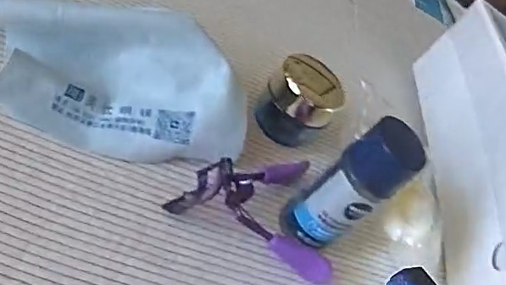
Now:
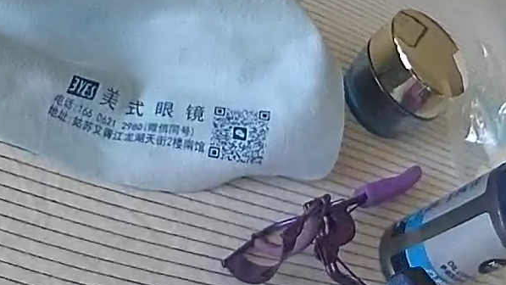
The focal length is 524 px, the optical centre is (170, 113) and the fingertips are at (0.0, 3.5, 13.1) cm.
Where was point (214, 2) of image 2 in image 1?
[160, 43]
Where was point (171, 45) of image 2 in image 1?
[132, 70]
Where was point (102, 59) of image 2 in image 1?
[87, 76]
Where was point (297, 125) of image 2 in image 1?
[212, 120]
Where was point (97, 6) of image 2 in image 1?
[86, 42]
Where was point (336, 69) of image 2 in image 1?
[241, 89]
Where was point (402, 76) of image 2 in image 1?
[292, 98]
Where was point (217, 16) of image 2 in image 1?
[162, 52]
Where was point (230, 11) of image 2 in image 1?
[170, 49]
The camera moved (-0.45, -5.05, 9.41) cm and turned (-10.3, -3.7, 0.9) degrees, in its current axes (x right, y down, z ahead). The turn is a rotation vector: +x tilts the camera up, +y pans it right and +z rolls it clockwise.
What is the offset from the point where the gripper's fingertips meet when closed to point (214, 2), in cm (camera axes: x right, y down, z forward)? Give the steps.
In image 1: (160, 43)
Lens distortion: small
Corrected for the turn = (160, 43) rotated by (10.3, 3.7, -0.9) degrees = (192, -57)
Parallax in y = -57 - 2 = -59 px
Pixels from centre = -57 - 113 = -170 px
Depth = (focal length × move down - pixels from centre × move ahead) / parallax = (524 × (-5.05) - (-170) × 9.41) / (-59) = (-2646.2 - (-1599.7)) / (-59) = -1046.5 / (-59) = 17.7 cm
Right of the camera = (x - centre x) × depth / focal length = (214 - 170) × 17.7 / 524 = 1.5 cm
Down from the camera = (y - centre y) × depth / focal length = (2 - 113) × 17.7 / 524 = -3.7 cm
From the fingertips = (right, down, depth) - fingertips = (1.5, -3.7, 17.7) - (0.0, 3.5, 13.1) = (1.5, -7.2, 4.6) cm
Between the fingers? no
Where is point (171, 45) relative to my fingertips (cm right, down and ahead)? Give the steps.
In image 1: (132, 70)
Lens distortion: small
Corrected for the turn = (132, 70) rotated by (10.3, 3.7, -0.9) degrees = (164, -27)
Parallax in y = -27 - 45 = -72 px
Pixels from centre = -27 - 113 = -140 px
Depth = (focal length × move down - pixels from centre × move ahead) / parallax = (524 × (-5.05) - (-140) × 9.41) / (-72) = (-2646.2 - (-1317.4)) / (-72) = -1328.8 / (-72) = 18.5 cm
Right of the camera = (x - centre x) × depth / focal length = (171 - 170) × 18.5 / 524 = 0.0 cm
Down from the camera = (y - centre y) × depth / focal length = (45 - 113) × 18.5 / 524 = -2.4 cm
From the fingertips = (right, down, depth) - fingertips = (0.0, -2.4, 18.5) - (0.0, 3.5, 13.1) = (0.0, -5.9, 5.4) cm
Between the fingers? no
